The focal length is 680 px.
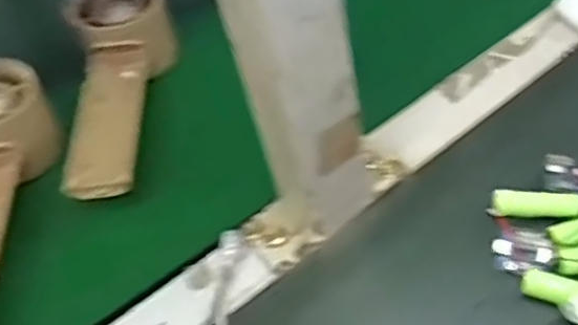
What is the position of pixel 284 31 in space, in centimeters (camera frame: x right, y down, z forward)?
(-0.1, -5.3, 27.7)

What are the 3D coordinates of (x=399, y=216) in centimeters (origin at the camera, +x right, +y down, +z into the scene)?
(6.4, 3.1, 39.3)

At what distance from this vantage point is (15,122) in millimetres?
432

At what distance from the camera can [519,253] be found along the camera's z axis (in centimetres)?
36.3

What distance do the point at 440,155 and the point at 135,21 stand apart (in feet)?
0.71

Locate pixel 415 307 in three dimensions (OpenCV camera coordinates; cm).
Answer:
(7.1, 8.0, 37.8)

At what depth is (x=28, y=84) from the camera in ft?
1.45

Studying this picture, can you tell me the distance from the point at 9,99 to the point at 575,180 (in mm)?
332

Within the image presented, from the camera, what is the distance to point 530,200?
0.37 m

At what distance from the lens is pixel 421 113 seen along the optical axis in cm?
43.5

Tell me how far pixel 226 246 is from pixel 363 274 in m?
0.07

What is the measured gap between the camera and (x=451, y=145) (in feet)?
1.36

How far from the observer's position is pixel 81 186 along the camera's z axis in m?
0.42

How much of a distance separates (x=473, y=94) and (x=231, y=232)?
176 mm

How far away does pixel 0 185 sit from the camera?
1.377ft

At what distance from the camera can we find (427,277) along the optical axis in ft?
1.25
